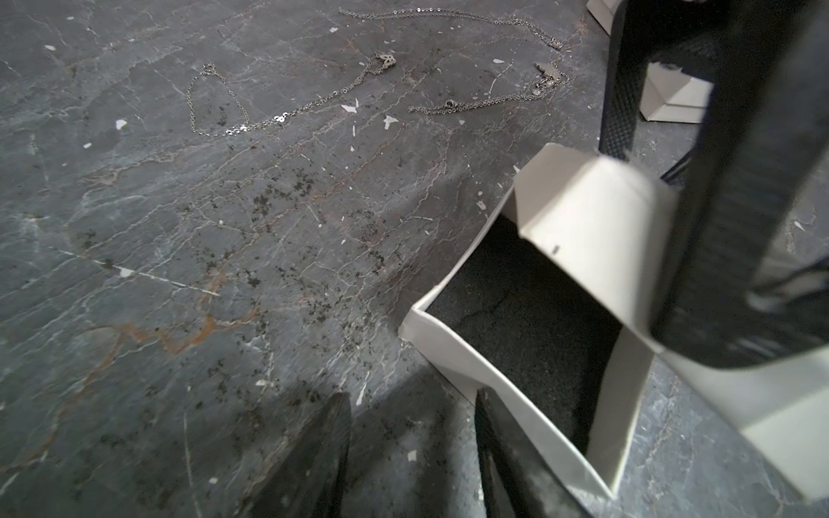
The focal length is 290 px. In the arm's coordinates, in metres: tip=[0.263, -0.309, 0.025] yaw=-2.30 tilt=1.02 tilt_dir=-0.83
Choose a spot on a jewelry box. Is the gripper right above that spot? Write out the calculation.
Jewelry box: at (583, 232)
Where the gripper would land: (409, 413)
Error right in the picture ≈ 0.029 m
Error up in the picture ≈ 0.030 m
Picture right, in the arm's axes = (cos(yaw), sin(yaw)) = (cos(-2.30), sin(-2.30)) = (-0.666, -0.746)
Picture up, in the arm's axes = (-sin(yaw), cos(yaw)) = (0.746, -0.666)
Move = error right * picture right + error up * picture up = 0.029 * (-0.666, -0.746) + 0.030 * (0.746, -0.666) = (0.003, -0.042) m
Goal = tip + move = (0.263, -0.309) + (0.003, -0.042) = (0.266, -0.351) m
Distance to move = sqrt(0.003^2 + (-0.042)^2) = 0.042 m
Lined up (within 0.02 m)? 0.042 >= 0.02, so no
